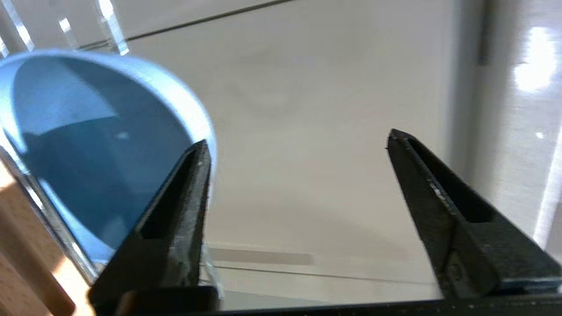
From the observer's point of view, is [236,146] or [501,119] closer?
[501,119]

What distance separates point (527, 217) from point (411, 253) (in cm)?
10.7

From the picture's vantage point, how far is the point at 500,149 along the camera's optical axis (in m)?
0.212

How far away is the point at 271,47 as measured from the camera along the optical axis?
9.26 inches

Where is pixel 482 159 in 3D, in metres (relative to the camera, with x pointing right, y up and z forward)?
(0.163, 0.001, 0.226)

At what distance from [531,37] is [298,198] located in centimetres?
21.8

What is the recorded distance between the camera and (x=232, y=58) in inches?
9.73

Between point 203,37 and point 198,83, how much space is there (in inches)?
1.62

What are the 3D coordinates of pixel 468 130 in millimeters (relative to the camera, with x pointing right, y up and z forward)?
(153, 25, 228)

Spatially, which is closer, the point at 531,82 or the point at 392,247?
the point at 531,82

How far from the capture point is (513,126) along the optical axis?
0.200 metres

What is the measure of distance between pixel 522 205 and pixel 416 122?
106mm

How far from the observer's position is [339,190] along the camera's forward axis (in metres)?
0.283

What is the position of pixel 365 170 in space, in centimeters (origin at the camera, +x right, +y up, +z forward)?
(8.0, -0.8, 26.7)

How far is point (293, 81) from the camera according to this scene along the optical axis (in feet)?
0.801

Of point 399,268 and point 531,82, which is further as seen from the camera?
point 399,268

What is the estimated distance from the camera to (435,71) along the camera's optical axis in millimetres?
215

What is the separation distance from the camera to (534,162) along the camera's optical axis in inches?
8.17

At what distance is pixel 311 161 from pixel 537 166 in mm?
175

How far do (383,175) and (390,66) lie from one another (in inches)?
3.86

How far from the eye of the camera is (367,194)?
0.911 ft
